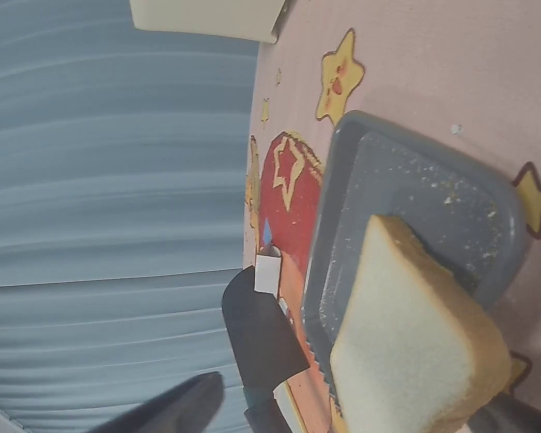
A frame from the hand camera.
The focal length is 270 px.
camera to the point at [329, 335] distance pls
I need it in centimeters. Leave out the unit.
16.4
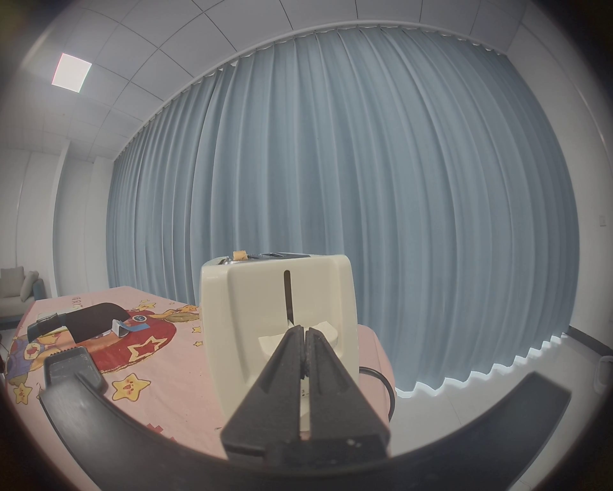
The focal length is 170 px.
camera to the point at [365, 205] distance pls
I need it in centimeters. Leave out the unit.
80.1
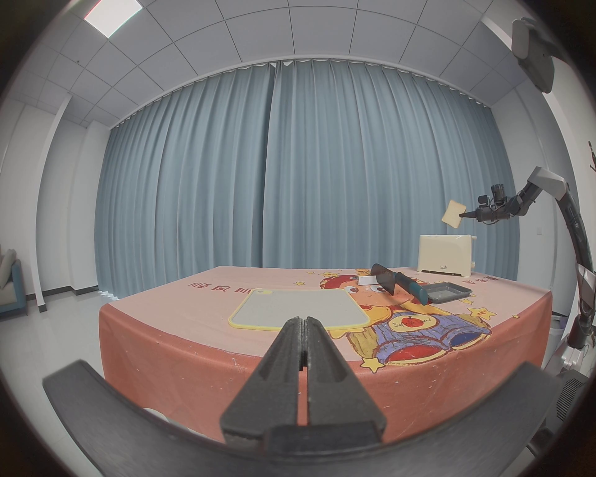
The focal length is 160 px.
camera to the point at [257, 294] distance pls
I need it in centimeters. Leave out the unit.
39.3
